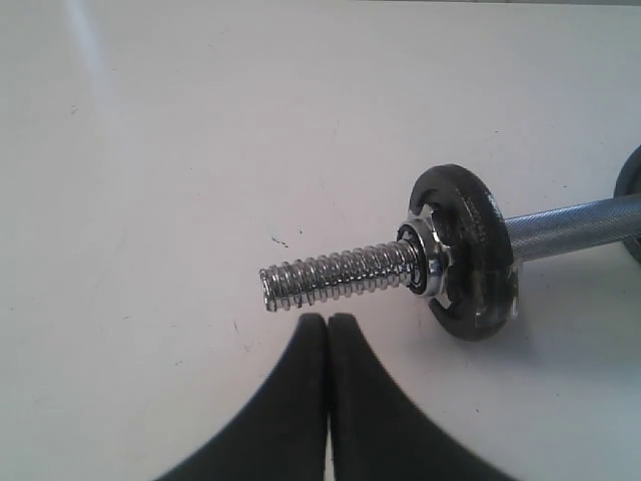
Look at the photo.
> Say the depth of the chrome collar located at (425, 263). No need to be exact. Spell it out.
twenty-three centimetres
> Say which is more distant from the camera: the spot at (132, 81) or the spot at (226, 358).
the spot at (132, 81)
> Less than 10 centimetres between the lens and the spot at (174, 438)?
no
> For the spot at (318, 347) and the spot at (403, 19), whose distance to the camera is larger?
the spot at (403, 19)
> distance camera the spot at (221, 227)
No need to be exact. Spell it out.
thirty-two centimetres
> What depth does the camera see the spot at (482, 186) at? No need to be exact. Spell it out.
twenty-two centimetres
